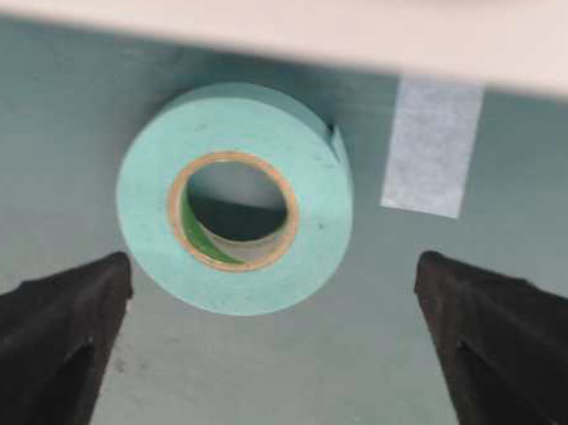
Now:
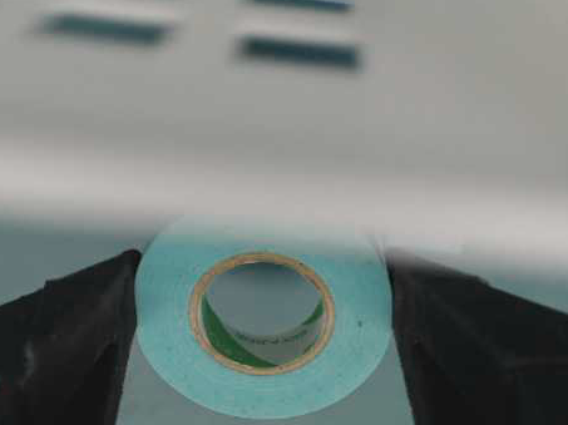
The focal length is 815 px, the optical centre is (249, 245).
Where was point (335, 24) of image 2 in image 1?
out of view
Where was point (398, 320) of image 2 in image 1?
on the gripper
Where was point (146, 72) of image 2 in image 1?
out of view
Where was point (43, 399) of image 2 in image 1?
on the gripper
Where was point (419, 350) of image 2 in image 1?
on the gripper
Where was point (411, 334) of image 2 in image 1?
on the gripper
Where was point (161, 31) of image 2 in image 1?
out of view
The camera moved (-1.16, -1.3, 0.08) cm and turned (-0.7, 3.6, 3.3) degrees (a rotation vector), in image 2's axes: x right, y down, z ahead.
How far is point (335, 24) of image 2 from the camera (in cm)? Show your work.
Match in image 1: out of view, so can't triangulate
Depth by eye ≈ 7.3 cm
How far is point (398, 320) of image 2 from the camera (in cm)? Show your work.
Match in image 1: it moves with the camera, so can't triangulate
Depth by eye ≈ 15.1 cm
